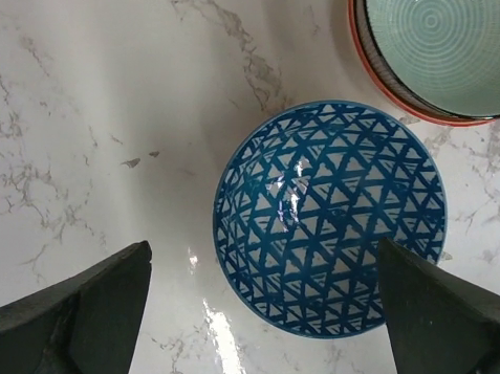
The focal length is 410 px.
How far to go forward till I'm level with the pale green ribbed bowl seen at [478, 24]? Use a full sentence.
Answer: Moving straight along its axis, the tool tip reaches the level of the pale green ribbed bowl seen at [478, 24] after 13.8 centimetres.
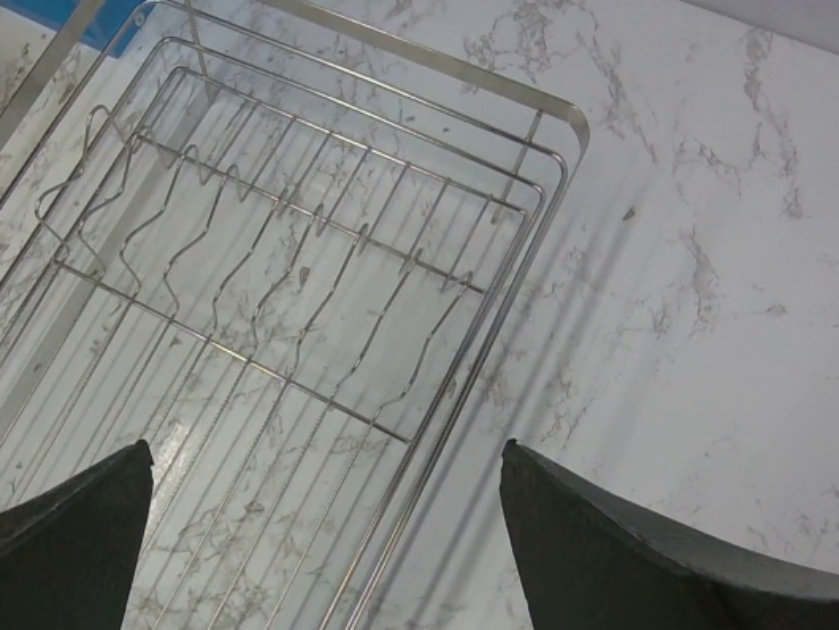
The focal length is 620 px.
How far to go forward till I'm level with the chrome dish rack seen at [265, 273]? Use a full sentence.
Answer: Moving straight along its axis, the tool tip reaches the level of the chrome dish rack seen at [265, 273] after 26.0 centimetres.
